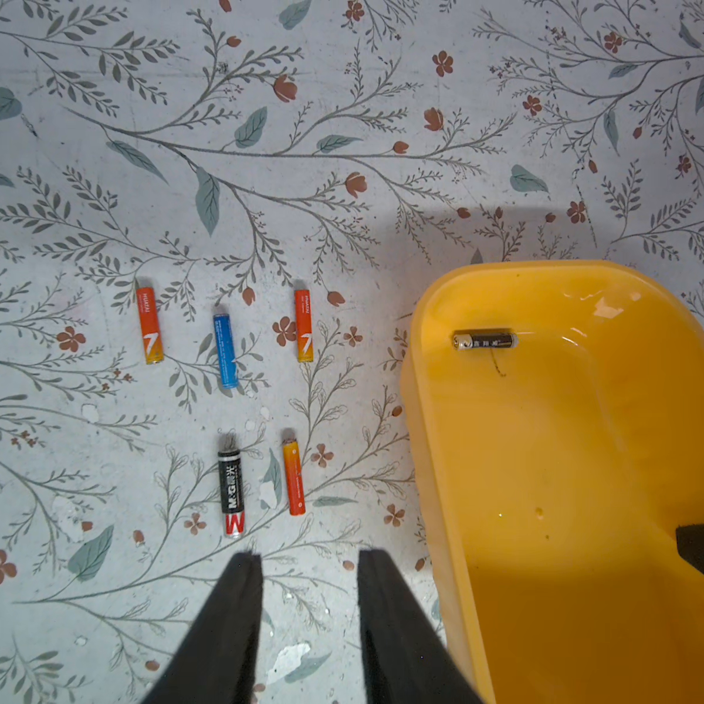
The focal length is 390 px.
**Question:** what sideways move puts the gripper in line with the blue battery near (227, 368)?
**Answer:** left: 57 millimeters

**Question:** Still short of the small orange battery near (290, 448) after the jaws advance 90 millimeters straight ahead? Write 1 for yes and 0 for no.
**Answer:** 1

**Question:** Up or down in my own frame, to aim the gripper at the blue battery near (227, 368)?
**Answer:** down

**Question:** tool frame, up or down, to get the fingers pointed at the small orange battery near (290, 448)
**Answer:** down

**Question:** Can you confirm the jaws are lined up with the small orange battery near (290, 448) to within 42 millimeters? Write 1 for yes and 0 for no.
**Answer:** 0

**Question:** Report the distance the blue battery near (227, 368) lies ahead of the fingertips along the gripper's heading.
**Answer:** 146 millimeters

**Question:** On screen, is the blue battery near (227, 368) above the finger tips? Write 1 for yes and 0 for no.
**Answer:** 1

